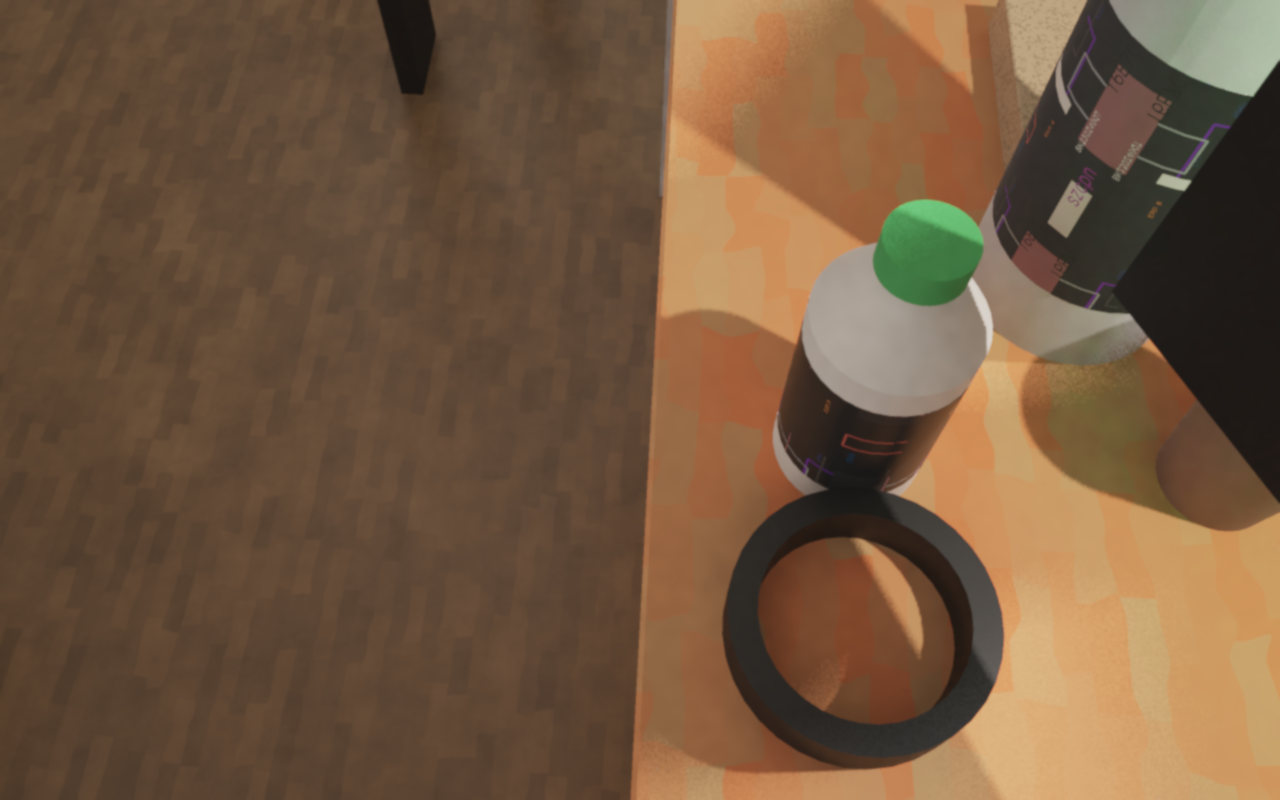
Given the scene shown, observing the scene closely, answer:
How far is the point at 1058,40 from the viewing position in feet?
1.630

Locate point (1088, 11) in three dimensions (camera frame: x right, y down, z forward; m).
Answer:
(0.150, -0.130, 0.340)

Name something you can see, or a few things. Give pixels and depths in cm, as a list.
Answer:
- bottle [884,354]: 31.8 cm

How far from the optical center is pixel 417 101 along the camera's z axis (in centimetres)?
178.7

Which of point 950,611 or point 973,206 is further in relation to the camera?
point 973,206

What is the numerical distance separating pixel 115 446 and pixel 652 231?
0.865 meters

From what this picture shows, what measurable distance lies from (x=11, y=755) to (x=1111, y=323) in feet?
4.474

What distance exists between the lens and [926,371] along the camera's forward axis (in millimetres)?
319

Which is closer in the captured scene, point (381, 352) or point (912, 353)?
point (912, 353)

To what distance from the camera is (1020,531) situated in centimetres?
40.2

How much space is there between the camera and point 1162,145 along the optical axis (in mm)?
330

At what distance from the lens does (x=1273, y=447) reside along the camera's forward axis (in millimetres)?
247

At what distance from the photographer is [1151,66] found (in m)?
0.315

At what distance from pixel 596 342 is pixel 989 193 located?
109.2 centimetres

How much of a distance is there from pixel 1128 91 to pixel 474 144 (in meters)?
1.519

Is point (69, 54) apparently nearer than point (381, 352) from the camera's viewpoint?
No

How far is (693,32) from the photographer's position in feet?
1.755

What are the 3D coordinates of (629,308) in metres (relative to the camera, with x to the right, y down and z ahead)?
(-0.016, -0.142, 1.582)
